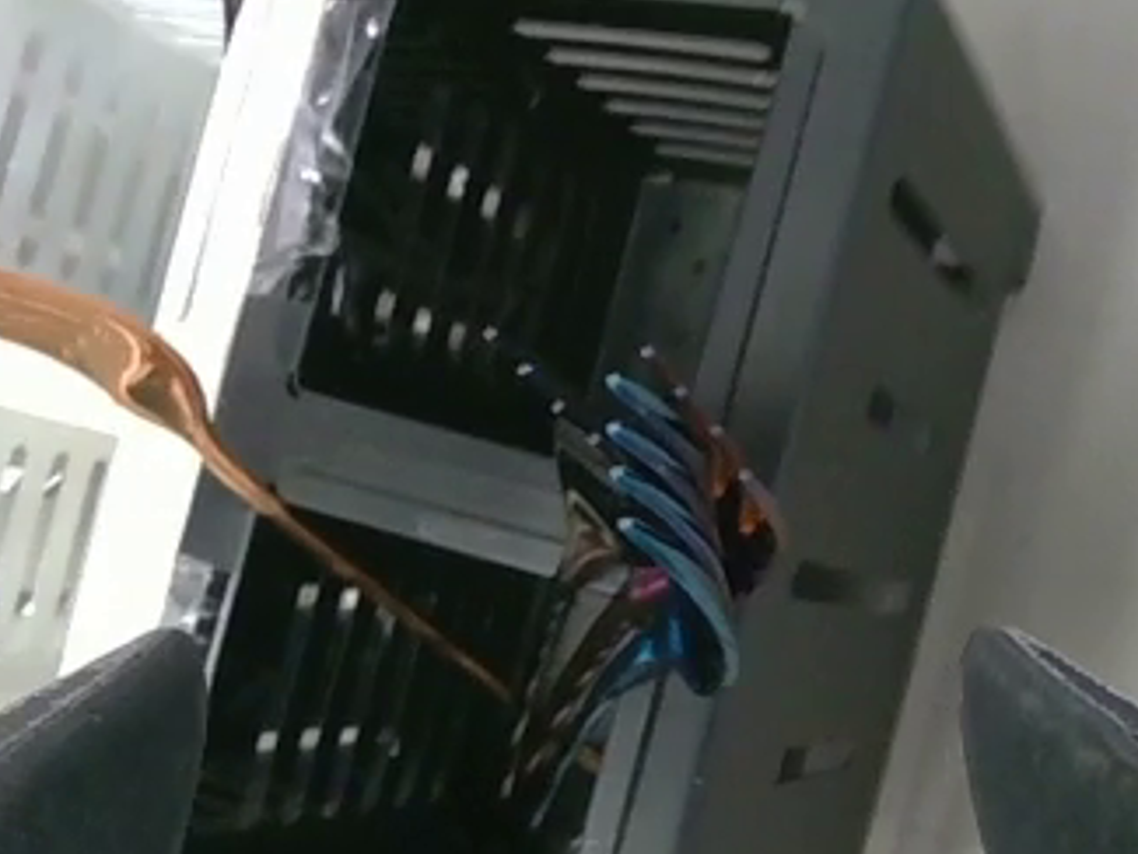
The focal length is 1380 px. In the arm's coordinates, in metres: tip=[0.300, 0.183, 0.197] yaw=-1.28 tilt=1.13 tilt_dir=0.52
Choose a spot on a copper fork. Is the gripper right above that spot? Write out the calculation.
Copper fork: pixel (78, 330)
Going straight down, the gripper lands at: (765, 688)
Gap right in the picture ≈ -0.092 m
Gap up in the picture ≈ 0.053 m
Picture right, in the arm's axes = (cos(yaw), sin(yaw)) = (cos(-1.28), sin(-1.28)) = (0.287, -0.958)
Picture up, in the arm's axes = (-sin(yaw), cos(yaw)) = (0.958, 0.287)
Move = gap right · picture right + gap up · picture up = -0.092 · (0.287, -0.958) + 0.053 · (0.958, 0.287) = (0.024, 0.103) m
Target = tip + move = (0.300, 0.183) + (0.024, 0.103) = (0.324, 0.286) m
Distance to move = √(0.024² + 0.103²) = 0.106 m
Lined up (within 0.02 m)? 0.106 ≥ 0.02, so no
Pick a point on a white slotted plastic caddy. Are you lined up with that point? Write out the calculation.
White slotted plastic caddy: pixel (78, 138)
Going straight down, the gripper lands at: (765, 688)
Gap right in the picture ≈ -0.168 m
Gap up in the picture ≈ 0.129 m
Picture right, in the arm's axes = (cos(yaw), sin(yaw)) = (cos(-1.28), sin(-1.28)) = (0.287, -0.958)
Picture up, in the arm's axes = (-sin(yaw), cos(yaw)) = (0.958, 0.287)
Move = gap right · picture right + gap up · picture up = -0.168 · (0.287, -0.958) + 0.129 · (0.958, 0.287) = (0.075, 0.198) m
Target = tip + move = (0.300, 0.183) + (0.075, 0.198) = (0.375, 0.381) m
Distance to move = √(0.075² + 0.198²) = 0.212 m
Lined up (within 0.02 m)? 0.212 ≥ 0.02, so no
